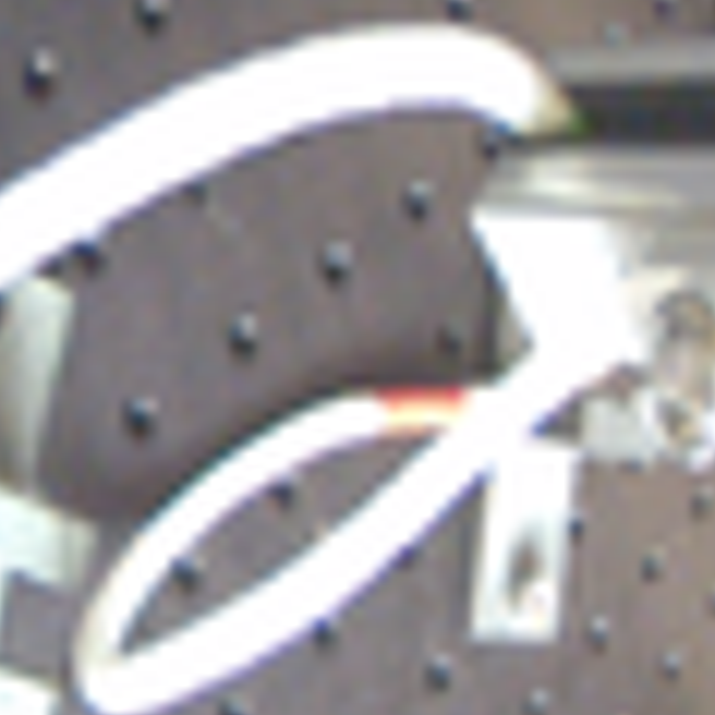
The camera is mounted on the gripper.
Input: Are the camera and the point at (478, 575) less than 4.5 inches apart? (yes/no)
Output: no
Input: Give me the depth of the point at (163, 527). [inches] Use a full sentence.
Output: The camera is separated from the point at (163, 527) by 8.7 inches.
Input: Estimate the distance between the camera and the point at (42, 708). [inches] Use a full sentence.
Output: The point at (42, 708) is at a depth of 7.1 inches.
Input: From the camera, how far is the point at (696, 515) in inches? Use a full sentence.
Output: The estimated depth of the point at (696, 515) from the camera is 13.5 inches.
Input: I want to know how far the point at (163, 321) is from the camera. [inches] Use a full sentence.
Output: In camera coordinates, the point at (163, 321) has a depth of 8.9 inches.
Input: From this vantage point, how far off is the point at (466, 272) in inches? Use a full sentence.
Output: The camera sees the point at (466, 272) at a depth of 10.8 inches.
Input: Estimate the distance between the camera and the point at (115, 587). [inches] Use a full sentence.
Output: Seen from the camera, the point at (115, 587) lies at a depth of 8.4 inches.
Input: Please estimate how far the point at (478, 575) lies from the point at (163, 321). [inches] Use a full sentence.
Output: Between the point at (478, 575) and the point at (163, 321), the distance is 3.6 inches.
